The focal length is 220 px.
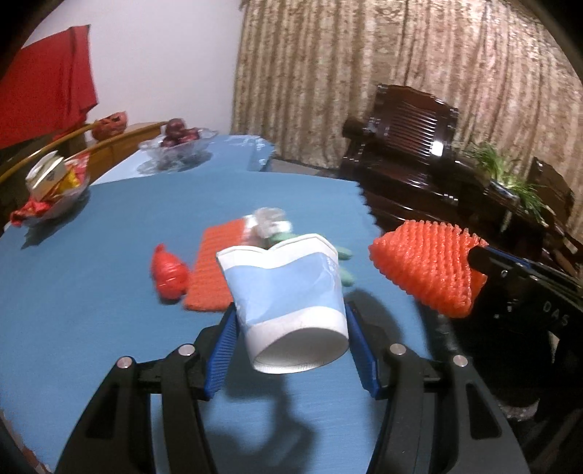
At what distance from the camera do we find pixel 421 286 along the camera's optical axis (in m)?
0.148

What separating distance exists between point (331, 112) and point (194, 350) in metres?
2.230

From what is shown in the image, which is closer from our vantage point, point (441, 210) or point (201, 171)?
point (201, 171)

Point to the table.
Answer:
(90, 291)

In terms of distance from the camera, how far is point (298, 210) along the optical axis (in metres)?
0.431

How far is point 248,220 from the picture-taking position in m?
0.330

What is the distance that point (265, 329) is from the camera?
3.60 inches

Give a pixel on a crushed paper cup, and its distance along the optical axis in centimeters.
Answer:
(291, 306), 9.9 centimeters

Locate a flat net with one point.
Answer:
(214, 266)

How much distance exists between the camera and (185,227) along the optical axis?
36.1 cm

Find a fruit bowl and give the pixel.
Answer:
(178, 144)

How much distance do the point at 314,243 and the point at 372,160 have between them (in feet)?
4.825

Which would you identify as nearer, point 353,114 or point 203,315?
point 203,315

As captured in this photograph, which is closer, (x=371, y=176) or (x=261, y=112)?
(x=371, y=176)

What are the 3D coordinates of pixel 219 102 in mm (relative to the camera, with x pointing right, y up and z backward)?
(-773, 1554, -1926)

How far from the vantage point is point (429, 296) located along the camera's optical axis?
0.472ft

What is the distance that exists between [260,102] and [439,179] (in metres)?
1.894

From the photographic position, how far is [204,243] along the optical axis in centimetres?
29.1

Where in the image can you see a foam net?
[426,267]

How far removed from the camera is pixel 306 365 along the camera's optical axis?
0.109m

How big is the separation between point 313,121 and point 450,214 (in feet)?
5.020

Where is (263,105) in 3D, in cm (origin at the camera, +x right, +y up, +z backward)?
(-29.6, 150.6, -200.8)
